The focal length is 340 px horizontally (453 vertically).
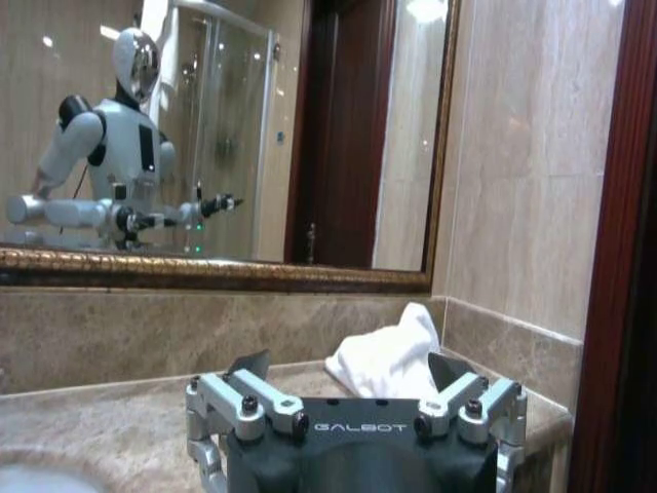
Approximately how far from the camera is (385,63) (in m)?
1.136

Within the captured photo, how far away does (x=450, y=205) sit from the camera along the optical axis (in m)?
0.954

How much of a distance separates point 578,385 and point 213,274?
2.415 feet

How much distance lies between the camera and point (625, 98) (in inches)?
25.39

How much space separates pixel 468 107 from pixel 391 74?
0.983 ft

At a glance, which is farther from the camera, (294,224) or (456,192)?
(294,224)

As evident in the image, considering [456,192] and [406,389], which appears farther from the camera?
[456,192]

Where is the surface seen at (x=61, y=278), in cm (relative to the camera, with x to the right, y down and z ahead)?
(-39.7, 3.2, 47.9)

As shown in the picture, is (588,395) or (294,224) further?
(294,224)

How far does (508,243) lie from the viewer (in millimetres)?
824

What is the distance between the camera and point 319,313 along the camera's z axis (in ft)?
2.338

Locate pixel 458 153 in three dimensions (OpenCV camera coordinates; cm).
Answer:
(35.4, -20.5, 95.2)

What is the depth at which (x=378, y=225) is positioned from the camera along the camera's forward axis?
112.4 cm

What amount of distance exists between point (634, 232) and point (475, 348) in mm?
373

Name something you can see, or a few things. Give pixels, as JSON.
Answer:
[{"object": "towel", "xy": [385, 357]}]

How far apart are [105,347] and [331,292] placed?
0.413 metres

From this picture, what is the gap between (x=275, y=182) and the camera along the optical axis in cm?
140.1

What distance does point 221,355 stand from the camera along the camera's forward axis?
23.81 inches
